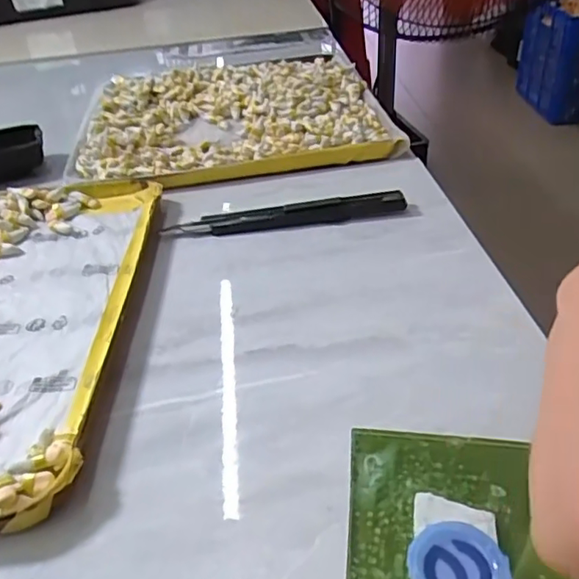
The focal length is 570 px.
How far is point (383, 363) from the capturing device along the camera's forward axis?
24.3cm

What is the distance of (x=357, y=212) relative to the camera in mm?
334

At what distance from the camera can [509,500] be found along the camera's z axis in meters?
0.183

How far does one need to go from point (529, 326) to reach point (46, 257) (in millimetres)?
261

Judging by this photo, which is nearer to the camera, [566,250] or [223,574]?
[223,574]

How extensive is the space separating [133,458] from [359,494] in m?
0.086

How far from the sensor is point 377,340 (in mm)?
254

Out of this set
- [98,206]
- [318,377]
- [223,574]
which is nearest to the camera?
[223,574]

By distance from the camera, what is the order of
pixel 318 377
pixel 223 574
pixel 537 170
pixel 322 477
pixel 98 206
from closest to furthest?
pixel 223 574 < pixel 322 477 < pixel 318 377 < pixel 98 206 < pixel 537 170

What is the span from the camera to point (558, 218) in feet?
6.457

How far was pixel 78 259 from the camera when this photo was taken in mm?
319

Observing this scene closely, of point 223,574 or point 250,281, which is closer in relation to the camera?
point 223,574

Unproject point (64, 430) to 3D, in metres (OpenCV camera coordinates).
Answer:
(-0.087, 0.055, 0.219)

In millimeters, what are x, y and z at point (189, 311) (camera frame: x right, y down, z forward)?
(-49, 11, 281)

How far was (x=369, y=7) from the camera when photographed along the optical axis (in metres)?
0.731

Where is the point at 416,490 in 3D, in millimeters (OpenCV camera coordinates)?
(42, 67, 188)

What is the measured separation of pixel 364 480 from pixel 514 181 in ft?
6.282

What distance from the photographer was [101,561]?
0.182 metres

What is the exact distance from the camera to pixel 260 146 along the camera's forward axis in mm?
411

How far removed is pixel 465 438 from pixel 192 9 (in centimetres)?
91.9

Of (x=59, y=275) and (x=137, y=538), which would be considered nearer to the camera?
(x=137, y=538)

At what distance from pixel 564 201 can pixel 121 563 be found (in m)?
2.066

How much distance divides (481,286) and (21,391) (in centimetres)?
21.8
